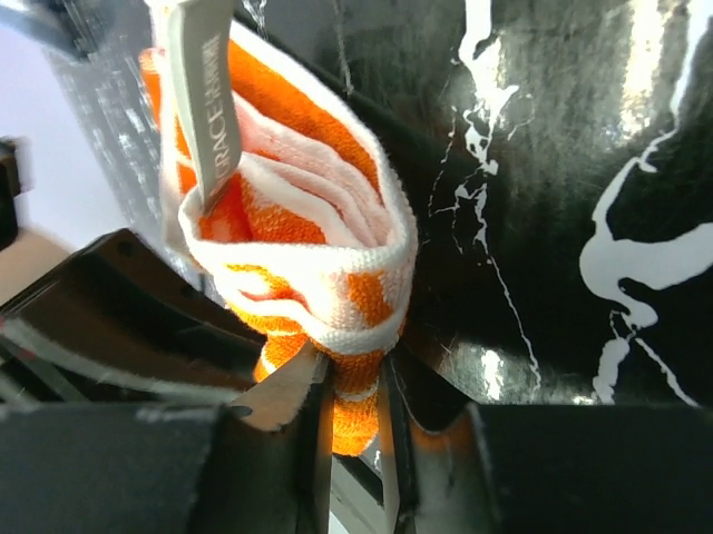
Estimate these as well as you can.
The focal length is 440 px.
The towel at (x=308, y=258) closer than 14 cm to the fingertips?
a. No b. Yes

b. Yes

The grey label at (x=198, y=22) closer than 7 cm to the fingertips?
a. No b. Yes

a. No

